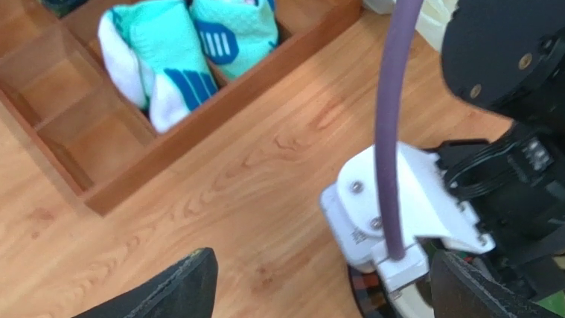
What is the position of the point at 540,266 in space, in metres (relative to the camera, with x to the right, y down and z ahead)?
(0.148, 0.061, 0.259)

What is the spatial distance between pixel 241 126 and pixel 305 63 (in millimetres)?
102

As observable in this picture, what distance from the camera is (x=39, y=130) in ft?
1.56

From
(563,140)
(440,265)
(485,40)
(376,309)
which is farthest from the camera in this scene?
(376,309)

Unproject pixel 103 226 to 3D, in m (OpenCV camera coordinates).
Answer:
(-0.172, 0.066, 0.479)

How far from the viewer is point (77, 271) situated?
1.519 feet

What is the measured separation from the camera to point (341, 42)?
552 millimetres

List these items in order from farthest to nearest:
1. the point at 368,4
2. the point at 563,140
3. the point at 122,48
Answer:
the point at 368,4 → the point at 122,48 → the point at 563,140

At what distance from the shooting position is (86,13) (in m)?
0.53

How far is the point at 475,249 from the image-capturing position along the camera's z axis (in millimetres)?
217

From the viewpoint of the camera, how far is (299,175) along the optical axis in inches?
19.35

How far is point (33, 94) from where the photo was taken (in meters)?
0.54

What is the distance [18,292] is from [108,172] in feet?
0.45

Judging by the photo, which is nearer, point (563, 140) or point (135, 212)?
point (563, 140)

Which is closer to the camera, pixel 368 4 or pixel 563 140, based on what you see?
pixel 563 140

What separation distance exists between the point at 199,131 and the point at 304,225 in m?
0.14

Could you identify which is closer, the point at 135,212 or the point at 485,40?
the point at 485,40

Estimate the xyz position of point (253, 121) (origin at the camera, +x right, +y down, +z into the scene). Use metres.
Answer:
(-0.029, -0.039, 0.518)

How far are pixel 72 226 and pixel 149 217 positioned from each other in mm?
73

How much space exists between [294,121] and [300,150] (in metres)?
0.03

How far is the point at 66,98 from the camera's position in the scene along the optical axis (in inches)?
20.94

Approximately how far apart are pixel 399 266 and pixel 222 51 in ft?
1.12

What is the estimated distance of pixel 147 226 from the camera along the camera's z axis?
47.7 centimetres
